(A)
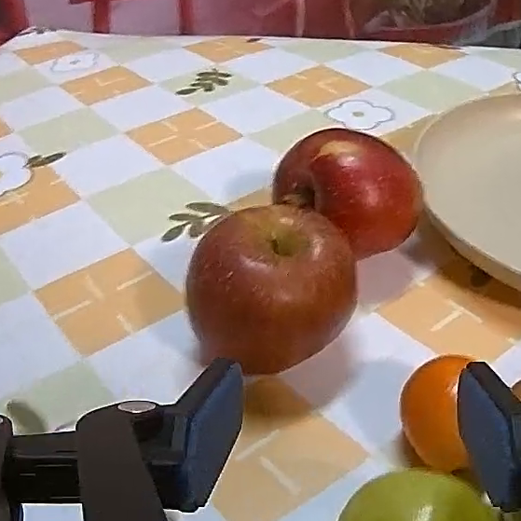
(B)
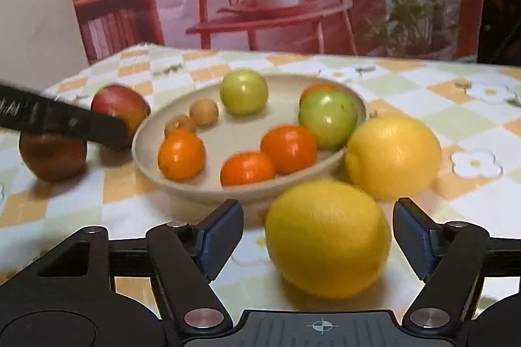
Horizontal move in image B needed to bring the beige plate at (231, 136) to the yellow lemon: right.
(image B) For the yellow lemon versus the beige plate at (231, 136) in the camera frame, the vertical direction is down.
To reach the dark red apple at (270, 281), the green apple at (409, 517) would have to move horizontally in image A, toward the left.
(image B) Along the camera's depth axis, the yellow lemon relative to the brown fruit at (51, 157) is closer.
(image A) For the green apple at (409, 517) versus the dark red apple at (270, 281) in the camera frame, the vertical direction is down.
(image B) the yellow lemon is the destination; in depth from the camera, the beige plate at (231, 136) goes closer
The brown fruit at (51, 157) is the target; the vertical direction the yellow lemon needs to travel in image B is up.
